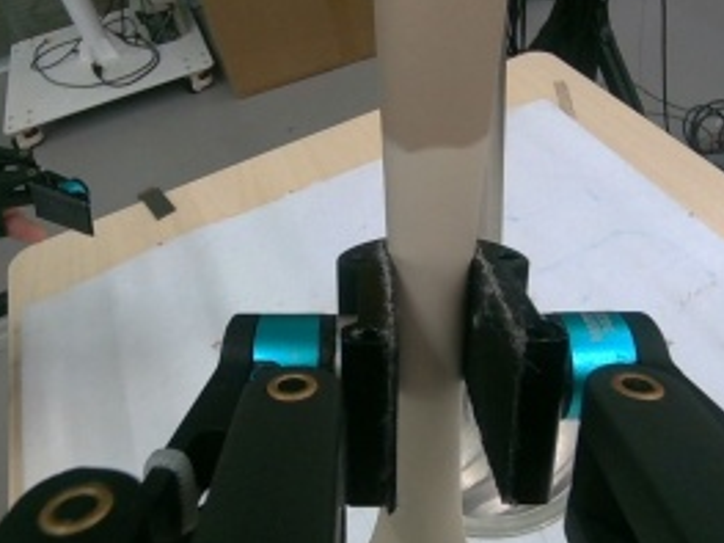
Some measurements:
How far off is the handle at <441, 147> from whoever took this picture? 8.4 cm
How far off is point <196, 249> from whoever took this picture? 51.1 cm
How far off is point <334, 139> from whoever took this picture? 60.6 cm
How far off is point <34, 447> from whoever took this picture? 40.8 cm
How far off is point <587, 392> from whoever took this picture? 6.8 cm
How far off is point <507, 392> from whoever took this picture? 7.9 cm
